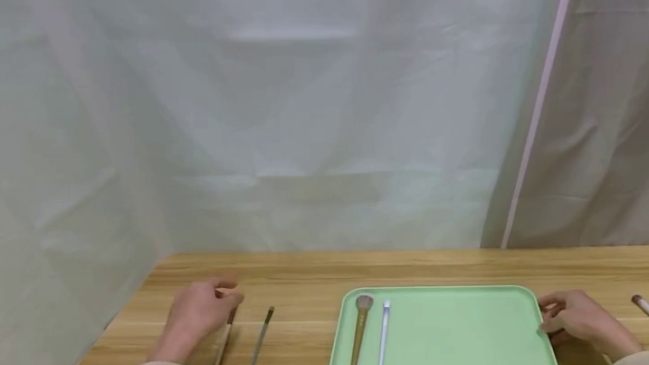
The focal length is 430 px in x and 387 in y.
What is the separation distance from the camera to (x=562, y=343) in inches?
20.39

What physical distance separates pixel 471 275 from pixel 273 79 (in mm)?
452

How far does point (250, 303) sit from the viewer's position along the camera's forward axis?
2.321 ft

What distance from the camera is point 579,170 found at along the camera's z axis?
625 millimetres

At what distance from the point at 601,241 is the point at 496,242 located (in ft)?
0.68

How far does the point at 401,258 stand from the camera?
2.438 feet

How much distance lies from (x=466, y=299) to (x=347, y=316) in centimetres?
18.7

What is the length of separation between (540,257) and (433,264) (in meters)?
0.20

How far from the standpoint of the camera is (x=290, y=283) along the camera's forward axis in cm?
73.8

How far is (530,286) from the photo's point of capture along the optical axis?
61.7 centimetres

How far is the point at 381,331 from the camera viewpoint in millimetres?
596

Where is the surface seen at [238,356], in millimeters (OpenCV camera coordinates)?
(-122, 274, 612)

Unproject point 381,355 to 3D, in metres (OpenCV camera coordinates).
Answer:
(0.076, 0.264, 0.559)

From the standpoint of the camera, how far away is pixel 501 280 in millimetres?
645

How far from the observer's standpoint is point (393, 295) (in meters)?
0.66

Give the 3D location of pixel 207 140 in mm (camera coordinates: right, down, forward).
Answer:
(-172, -66, 721)
